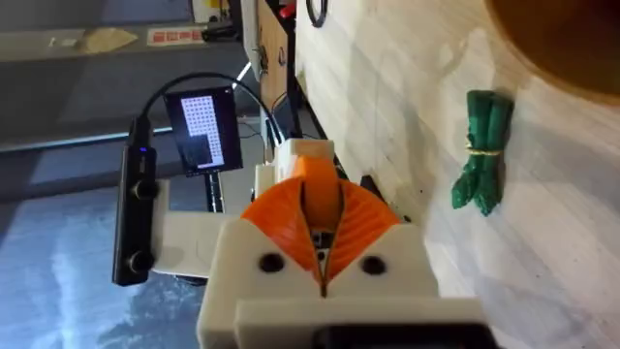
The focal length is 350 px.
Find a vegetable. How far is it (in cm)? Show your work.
Position in the image: (481, 150)
Opposite edges: (474, 204), (493, 90)
Size in the image = √((493 - 474)² + (204 - 90)²) = 116 px
True size ≈ 9.1 cm
Distance = focal length × true size / size in the image = 350 × 9.1 / 116 = 27.5 cm
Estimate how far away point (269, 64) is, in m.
1.625
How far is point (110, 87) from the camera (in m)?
2.419
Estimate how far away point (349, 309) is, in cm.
10.3
